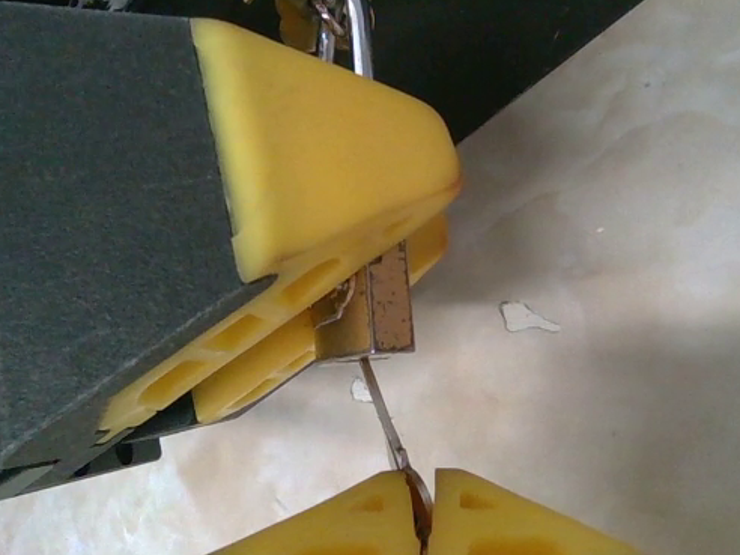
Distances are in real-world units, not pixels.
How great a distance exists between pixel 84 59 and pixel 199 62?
0.014 m

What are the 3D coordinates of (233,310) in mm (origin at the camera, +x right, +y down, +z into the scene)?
(-17, 4, 74)

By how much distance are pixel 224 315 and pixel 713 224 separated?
0.092 meters

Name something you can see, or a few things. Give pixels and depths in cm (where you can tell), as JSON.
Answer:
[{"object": "small brass padlock", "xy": [384, 310], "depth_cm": 9.3}, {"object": "key", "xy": [387, 426]}]

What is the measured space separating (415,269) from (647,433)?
53 mm

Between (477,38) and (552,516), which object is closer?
(552,516)

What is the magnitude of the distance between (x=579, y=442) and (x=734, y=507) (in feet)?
0.097

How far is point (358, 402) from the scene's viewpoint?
0.535ft

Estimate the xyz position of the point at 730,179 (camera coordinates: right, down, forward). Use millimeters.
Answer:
(70, -19, 109)

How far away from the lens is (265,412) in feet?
0.629

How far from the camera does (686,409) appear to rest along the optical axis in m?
0.103

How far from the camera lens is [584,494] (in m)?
0.111

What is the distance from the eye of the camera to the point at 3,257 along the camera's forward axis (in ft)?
0.232

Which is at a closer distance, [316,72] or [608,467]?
[316,72]

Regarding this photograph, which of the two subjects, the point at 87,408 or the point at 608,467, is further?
the point at 608,467

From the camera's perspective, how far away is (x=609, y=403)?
0.113m

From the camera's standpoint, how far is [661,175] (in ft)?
0.393

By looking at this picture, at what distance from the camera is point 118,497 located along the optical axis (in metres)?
0.244
